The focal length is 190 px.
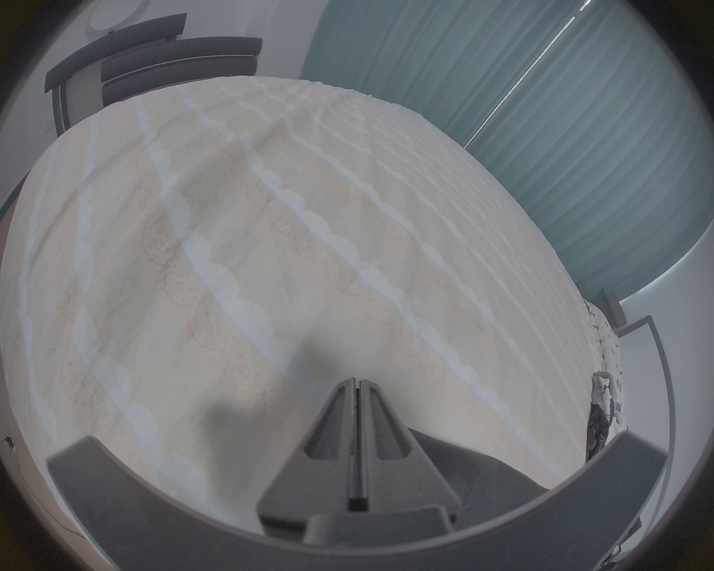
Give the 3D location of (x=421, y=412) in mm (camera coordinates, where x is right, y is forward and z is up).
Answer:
(41, 105, -80)

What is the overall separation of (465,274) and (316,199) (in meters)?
0.168

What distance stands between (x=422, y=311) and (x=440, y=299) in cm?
2.7

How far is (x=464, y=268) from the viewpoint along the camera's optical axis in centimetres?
19.5

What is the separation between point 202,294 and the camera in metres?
0.086

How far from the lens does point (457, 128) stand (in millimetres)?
965

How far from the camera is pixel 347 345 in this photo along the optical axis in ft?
0.352

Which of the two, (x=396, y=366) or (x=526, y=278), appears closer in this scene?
(x=396, y=366)

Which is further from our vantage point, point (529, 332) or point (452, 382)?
point (529, 332)

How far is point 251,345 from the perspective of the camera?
3.42 inches

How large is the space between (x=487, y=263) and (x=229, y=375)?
0.291 meters

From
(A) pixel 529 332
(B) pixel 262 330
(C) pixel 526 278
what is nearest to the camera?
(B) pixel 262 330

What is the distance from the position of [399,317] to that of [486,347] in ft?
0.334

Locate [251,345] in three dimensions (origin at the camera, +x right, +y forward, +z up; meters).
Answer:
(-0.053, 0.087, -0.030)

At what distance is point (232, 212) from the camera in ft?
0.372

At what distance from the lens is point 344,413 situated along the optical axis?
0.218ft

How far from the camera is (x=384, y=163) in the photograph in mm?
237

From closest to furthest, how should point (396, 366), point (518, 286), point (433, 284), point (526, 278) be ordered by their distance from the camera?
1. point (396, 366)
2. point (433, 284)
3. point (518, 286)
4. point (526, 278)

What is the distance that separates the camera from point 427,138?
482 millimetres

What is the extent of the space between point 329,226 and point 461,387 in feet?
0.520

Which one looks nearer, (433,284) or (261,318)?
(261,318)

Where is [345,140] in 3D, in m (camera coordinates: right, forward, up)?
(-0.015, 0.232, 0.204)

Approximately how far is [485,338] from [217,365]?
207mm
